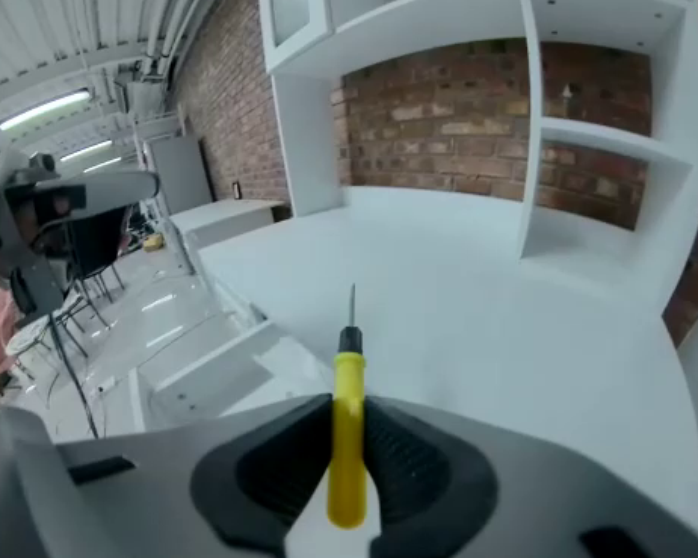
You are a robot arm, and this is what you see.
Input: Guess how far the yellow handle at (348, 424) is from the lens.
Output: It's roughly 10 centimeters from the lens.
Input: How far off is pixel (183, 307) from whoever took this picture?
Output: That's 178 centimeters.
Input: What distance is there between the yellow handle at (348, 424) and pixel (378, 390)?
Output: 10 centimeters
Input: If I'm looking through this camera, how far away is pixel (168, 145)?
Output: Looks like 177 centimeters.
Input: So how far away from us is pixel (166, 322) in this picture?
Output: The depth is 161 centimeters.
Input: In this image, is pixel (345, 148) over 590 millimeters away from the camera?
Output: yes
